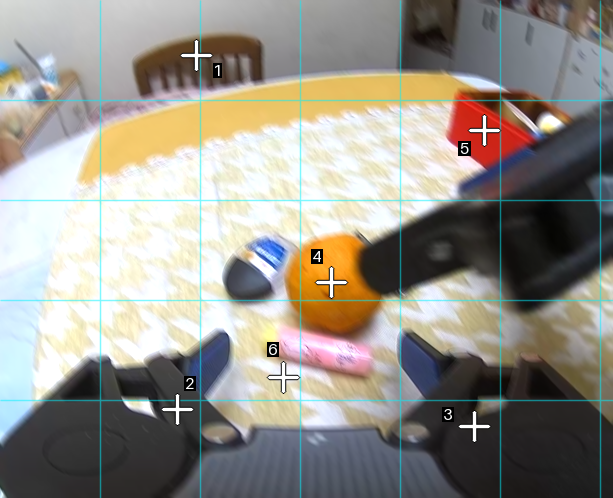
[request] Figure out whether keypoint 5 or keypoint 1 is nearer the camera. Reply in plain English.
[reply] Keypoint 5, I think.
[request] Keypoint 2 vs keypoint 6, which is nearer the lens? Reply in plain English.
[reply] Keypoint 2 sits closer.
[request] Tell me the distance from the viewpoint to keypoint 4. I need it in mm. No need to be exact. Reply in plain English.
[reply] About 159mm.
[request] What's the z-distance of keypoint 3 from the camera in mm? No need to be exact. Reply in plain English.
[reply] Roughly 54mm from the viewpoint.
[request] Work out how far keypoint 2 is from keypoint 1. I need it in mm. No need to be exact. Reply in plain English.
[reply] Somewhere around 1109mm.
